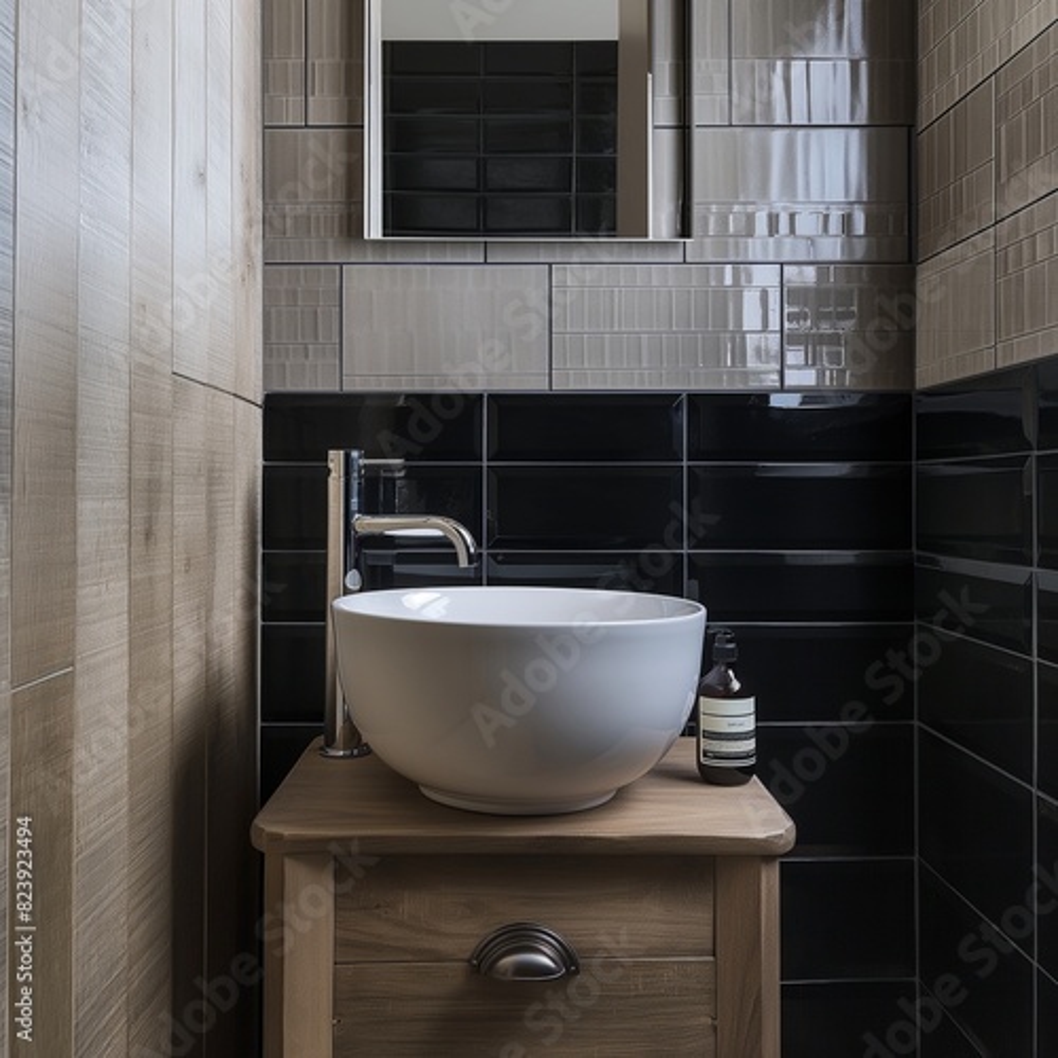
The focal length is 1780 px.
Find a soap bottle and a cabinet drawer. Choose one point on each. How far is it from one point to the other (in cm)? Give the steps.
Soap bottle: at (724, 720), depth ~ 187.8 cm
Cabinet drawer: at (525, 894), depth ~ 173.5 cm
Offset in the image plane ~ 26.0 cm
Depth offset = 187.8 - 173.5 = 14.3 cm
Straight-line distance = sqrt(offset in the image plane**2 + depth offset**2) = sqrt(26.0**2 + 14.3**2) = 29.7 cm
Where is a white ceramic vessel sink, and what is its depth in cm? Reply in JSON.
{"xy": [517, 690], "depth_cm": 164.9}
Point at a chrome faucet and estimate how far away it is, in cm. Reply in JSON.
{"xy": [352, 576], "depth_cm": 201.2}
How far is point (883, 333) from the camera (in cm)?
217.2
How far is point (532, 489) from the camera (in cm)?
217.3
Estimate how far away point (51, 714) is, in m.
1.442
